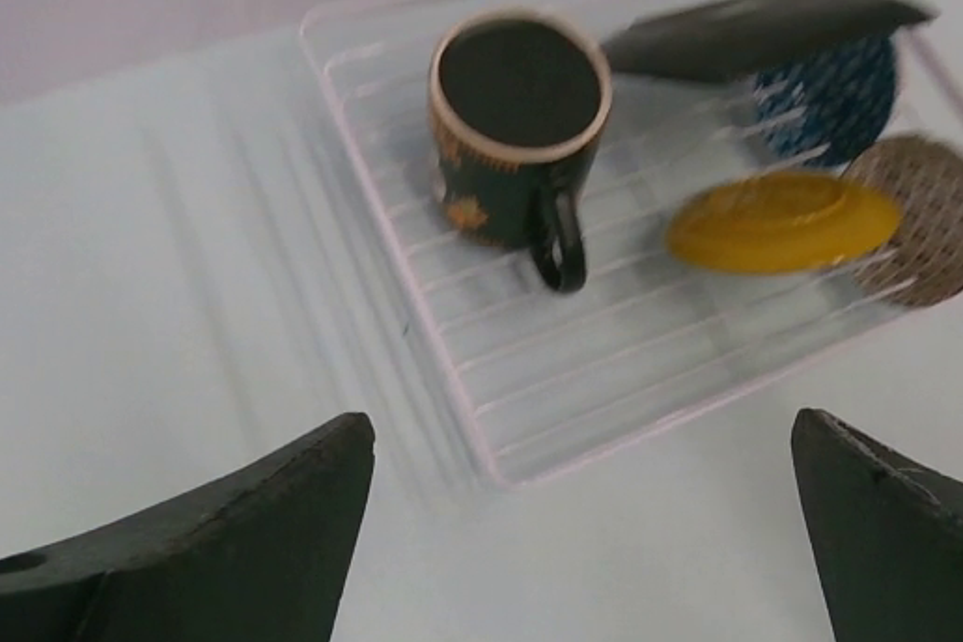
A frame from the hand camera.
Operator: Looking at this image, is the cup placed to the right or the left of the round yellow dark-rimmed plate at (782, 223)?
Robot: left
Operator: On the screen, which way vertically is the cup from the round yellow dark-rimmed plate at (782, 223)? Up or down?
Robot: up
